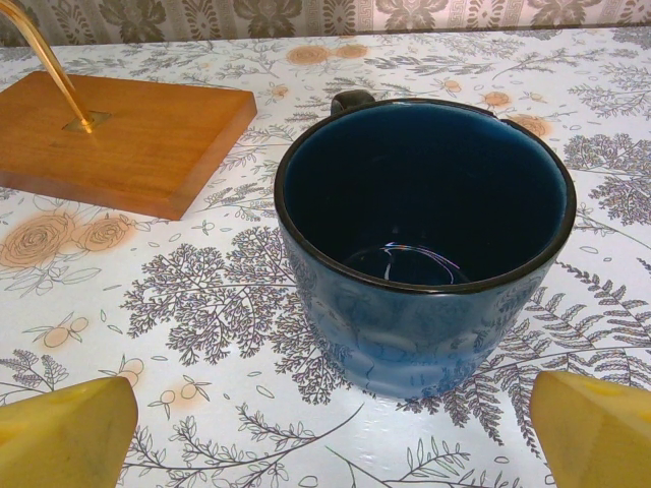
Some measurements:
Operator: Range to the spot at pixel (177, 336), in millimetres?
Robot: 187 mm.
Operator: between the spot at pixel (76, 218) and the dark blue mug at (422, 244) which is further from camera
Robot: Probably the spot at pixel (76, 218).
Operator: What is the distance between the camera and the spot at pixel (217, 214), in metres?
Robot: Its depth is about 0.239 m.
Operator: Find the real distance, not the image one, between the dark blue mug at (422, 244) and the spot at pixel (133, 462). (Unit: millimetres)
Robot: The distance is about 153 mm.
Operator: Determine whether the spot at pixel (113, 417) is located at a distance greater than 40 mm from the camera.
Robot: yes
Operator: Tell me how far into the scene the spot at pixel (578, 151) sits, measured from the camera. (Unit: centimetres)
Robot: About 25.6 cm from the camera.
